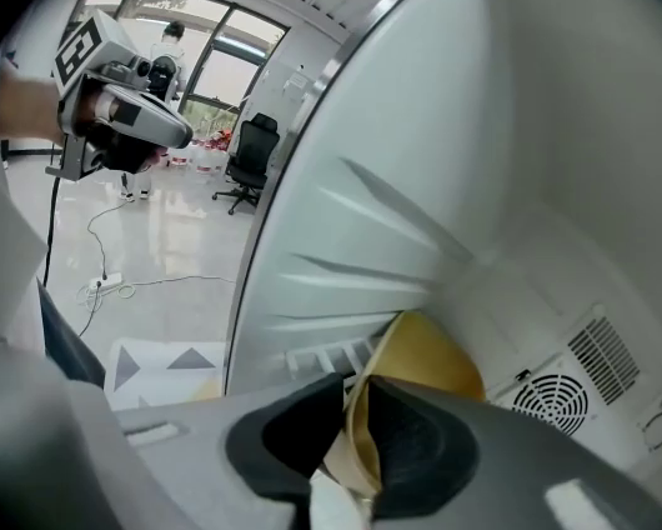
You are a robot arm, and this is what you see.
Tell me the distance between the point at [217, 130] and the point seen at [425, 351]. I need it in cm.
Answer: approximately 363.9 centimetres
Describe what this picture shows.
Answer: A gripper with black jaws holds an object inside a white, ribbed compartment with vents, while a room with a shiny floor and a person in the background is visible to the left.
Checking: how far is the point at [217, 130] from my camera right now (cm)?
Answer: approximately 242.6 centimetres
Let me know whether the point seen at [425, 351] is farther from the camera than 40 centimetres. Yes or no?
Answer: no
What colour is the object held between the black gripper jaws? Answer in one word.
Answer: Yellow
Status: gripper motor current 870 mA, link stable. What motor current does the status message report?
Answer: The reported gripper motor current is 870 mA.
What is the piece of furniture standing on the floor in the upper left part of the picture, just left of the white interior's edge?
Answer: It is a black office chair on wheels.
